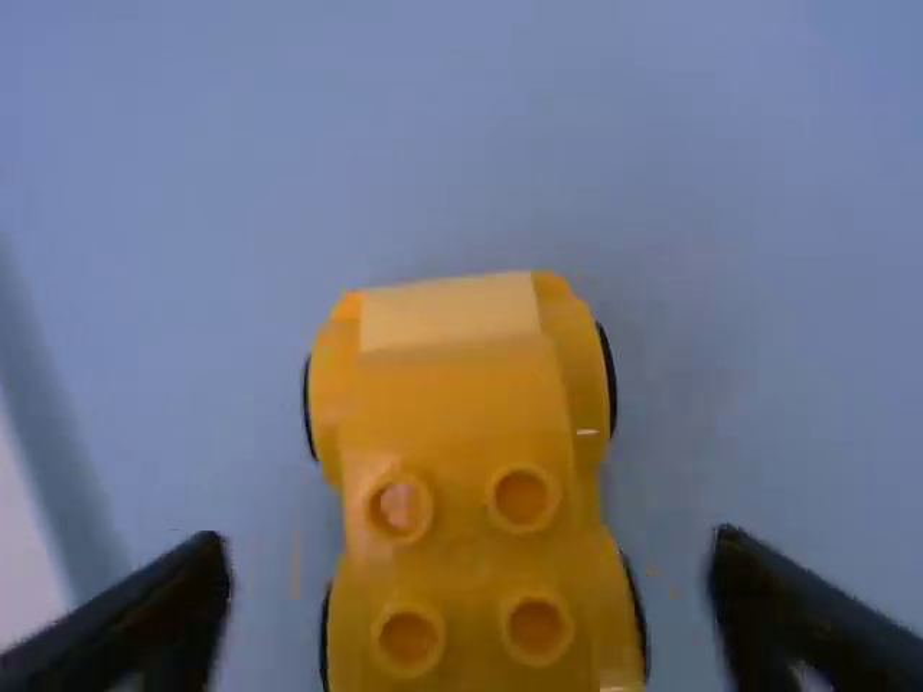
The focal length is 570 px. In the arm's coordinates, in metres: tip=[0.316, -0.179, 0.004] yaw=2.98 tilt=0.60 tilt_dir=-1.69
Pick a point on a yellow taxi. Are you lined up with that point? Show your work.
Yellow taxi: at (453, 420)
Going straight down, the gripper lands at: (467, 559)
Offset right in the image ≈ -0.002 m
Offset up in the image ≈ 0.023 m
Image right, in the arm's axes = (cos(yaw), sin(yaw)) = (cos(2.98), sin(2.98)) = (-0.987, 0.161)
Image up, in the arm's axes = (-sin(yaw), cos(yaw)) = (-0.161, -0.987)
Move = offset right · image right + offset up · image up = -0.002 · (-0.987, 0.161) + 0.023 · (-0.161, -0.987) = (-0.002, -0.023) m
New position = tip + move = (0.316, -0.179) + (-0.002, -0.023) = (0.314, -0.202) m
Distance to move = √((-0.002)² + (-0.023)²) = 0.023 m
Lined up (within 0.02 m)? 0.023 ≥ 0.02, so no
